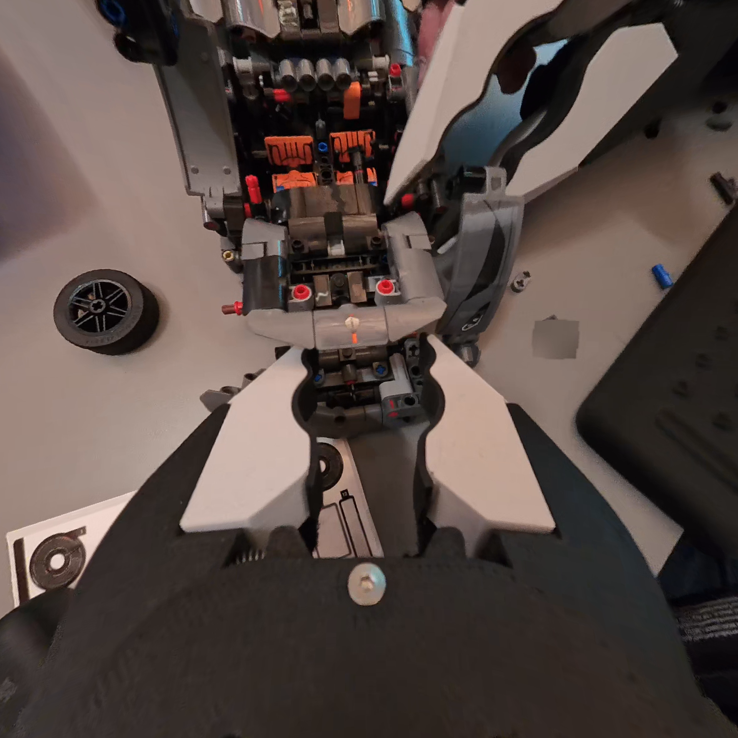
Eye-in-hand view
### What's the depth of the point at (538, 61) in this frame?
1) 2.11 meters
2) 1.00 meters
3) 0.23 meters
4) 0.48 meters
3)

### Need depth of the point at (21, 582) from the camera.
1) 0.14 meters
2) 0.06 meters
1)

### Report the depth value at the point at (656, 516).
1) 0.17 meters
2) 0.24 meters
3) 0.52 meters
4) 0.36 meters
1)

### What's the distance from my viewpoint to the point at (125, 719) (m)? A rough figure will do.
0.04 meters

